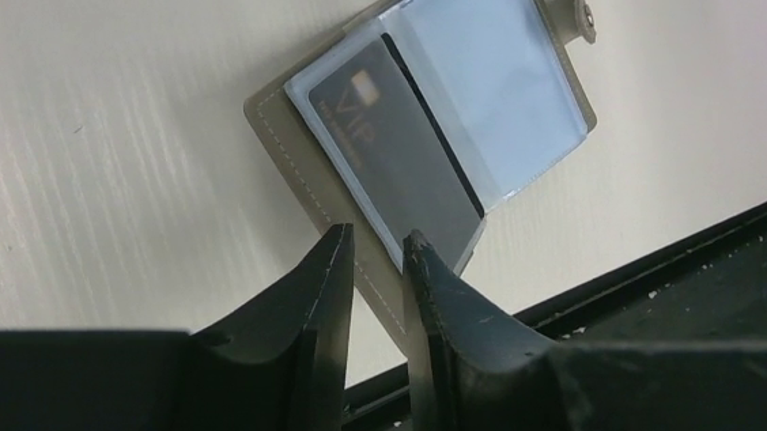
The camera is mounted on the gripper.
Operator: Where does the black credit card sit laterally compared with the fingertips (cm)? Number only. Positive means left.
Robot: -0.8
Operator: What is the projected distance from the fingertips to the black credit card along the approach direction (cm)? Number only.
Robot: 5.1
